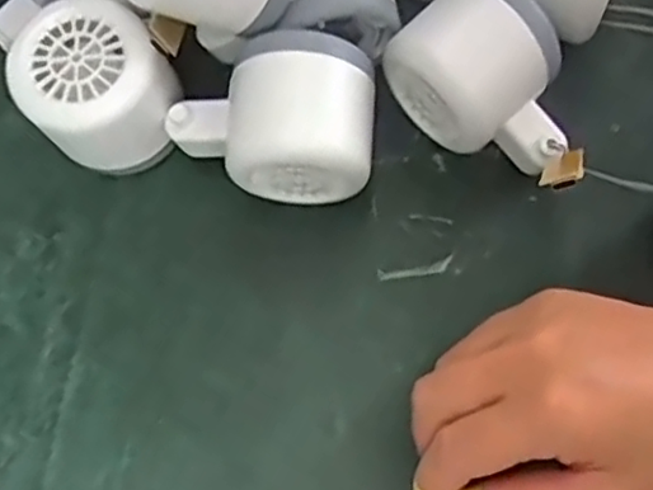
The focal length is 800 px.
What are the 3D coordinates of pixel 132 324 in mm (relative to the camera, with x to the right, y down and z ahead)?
(-80, 34, 344)

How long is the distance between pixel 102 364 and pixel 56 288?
0.040 m

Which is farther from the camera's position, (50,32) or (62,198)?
(62,198)

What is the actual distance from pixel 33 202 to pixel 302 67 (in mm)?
138

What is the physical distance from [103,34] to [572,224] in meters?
0.211

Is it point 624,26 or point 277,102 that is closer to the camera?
point 277,102

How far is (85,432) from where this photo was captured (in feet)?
1.089

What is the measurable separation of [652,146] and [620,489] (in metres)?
0.162

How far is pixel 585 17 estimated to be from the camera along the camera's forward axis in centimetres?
33.8

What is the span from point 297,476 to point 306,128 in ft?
0.458

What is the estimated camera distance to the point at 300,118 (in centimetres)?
31.5

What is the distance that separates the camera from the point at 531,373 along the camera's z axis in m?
0.271

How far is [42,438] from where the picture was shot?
33.2cm

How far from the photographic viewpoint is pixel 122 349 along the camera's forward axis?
34.1 cm

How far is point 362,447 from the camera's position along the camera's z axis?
0.325 metres

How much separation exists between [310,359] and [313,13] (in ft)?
0.465

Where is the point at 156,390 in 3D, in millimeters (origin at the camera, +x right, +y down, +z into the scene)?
(-69, 60, 334)

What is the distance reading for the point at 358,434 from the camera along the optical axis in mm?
326

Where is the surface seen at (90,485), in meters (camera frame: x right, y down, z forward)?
(-0.093, 0.097, 0.325)

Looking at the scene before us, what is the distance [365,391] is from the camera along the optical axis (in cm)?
33.3
